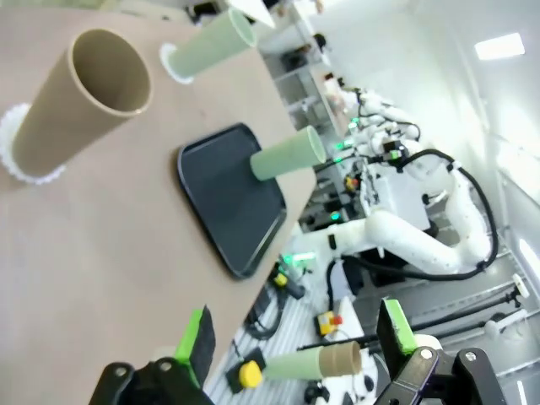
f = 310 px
1. Does pixel (127, 316) fall at a range of less than 50 cm from the camera? Yes or no?
yes
2. depth of pixel (511, 154)
A rough figure will do.
283 cm
3. From pixel (233, 214), how far is pixel (62, 114)? A rough figure will do.
42 cm
4. Estimate how far from the lens pixel (477, 147) is. A rough figure will do.
373 cm
5. From pixel (127, 316), how far is pixel (377, 62)? A rough figure will do.
511 cm
